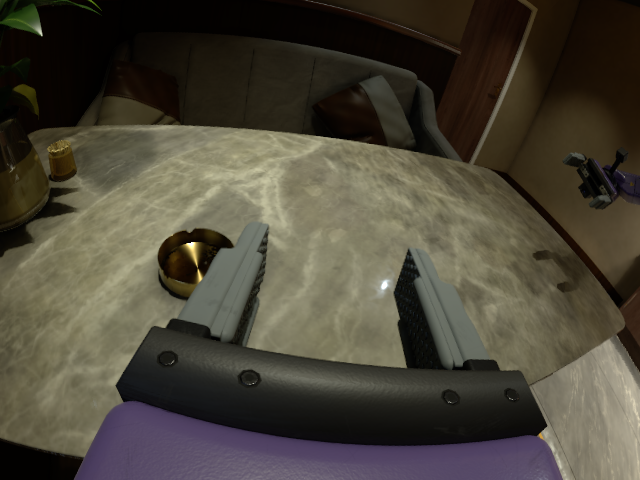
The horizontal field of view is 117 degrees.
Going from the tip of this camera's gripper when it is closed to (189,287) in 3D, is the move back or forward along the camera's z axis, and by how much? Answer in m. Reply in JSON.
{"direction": "forward", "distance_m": 0.192}

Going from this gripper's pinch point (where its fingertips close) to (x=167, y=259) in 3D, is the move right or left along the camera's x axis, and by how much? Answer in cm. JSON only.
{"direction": "left", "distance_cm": 21.5}

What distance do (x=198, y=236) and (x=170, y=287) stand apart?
0.097 metres

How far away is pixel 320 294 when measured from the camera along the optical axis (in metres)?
0.415

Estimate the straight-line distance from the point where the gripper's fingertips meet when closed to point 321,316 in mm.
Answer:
250

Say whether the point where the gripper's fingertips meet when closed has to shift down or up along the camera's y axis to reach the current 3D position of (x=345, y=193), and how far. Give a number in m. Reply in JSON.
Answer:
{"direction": "up", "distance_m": 0.105}

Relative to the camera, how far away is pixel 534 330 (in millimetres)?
448

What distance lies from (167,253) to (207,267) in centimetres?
6.2

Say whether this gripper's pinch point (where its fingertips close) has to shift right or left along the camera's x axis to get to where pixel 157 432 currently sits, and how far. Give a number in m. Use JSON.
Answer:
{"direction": "left", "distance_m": 0.035}

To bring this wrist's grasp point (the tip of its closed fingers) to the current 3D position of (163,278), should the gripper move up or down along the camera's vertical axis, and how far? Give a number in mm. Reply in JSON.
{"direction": "down", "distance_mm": 38}

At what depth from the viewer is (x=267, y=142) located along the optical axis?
2.439 feet

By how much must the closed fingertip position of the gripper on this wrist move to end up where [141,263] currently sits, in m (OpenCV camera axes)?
(-0.249, 0.022, 0.224)

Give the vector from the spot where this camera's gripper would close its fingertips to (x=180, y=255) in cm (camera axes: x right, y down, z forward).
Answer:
(-20.0, 1.1, 25.1)

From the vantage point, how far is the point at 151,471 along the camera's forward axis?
0.113ft

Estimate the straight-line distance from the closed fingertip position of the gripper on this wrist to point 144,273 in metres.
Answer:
0.321

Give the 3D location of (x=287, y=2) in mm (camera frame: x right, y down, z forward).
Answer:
(-156, -1137, 1198)

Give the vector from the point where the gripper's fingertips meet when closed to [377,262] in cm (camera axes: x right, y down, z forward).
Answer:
(8.4, 2.6, 33.9)

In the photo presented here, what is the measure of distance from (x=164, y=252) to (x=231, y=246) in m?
0.094

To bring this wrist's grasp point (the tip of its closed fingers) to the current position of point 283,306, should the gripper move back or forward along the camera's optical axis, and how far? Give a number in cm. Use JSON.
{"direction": "forward", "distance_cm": 23.3}

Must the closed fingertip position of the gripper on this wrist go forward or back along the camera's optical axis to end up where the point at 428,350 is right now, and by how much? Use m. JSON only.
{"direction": "back", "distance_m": 0.052}
